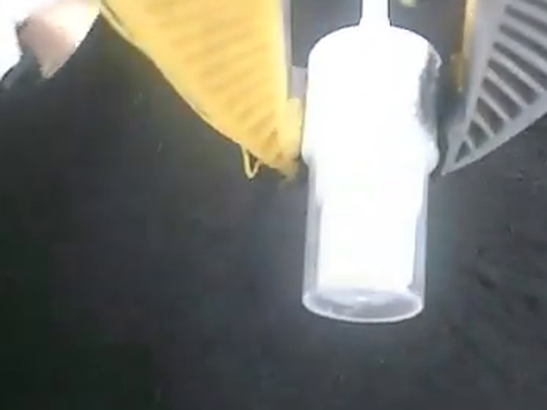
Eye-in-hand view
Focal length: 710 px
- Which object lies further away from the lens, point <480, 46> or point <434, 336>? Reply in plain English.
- Between point <480, 46> and point <434, 336>, the greater distance from the camera belongs to point <434, 336>.
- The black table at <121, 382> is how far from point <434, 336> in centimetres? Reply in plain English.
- In the real scene, point <434, 336> and the black table at <121, 382> are separated by 8 centimetres, point to point.
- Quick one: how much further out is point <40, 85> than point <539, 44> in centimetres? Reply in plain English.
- Along the optical axis, point <40, 85> is offset behind point <539, 44> by 15 centimetres.
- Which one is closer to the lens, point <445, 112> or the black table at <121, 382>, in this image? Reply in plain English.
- Of the black table at <121, 382> and point <445, 112>, the one nearer the lens is point <445, 112>.
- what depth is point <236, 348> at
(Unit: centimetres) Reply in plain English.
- From where the picture was taken, point <236, 348> is about 19 centimetres away.
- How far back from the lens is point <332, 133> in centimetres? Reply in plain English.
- The distance from the camera to point <332, 133> is 12 centimetres.
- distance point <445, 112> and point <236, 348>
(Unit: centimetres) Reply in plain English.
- The direct distance between point <445, 112> and point <236, 348> works out to 10 centimetres.
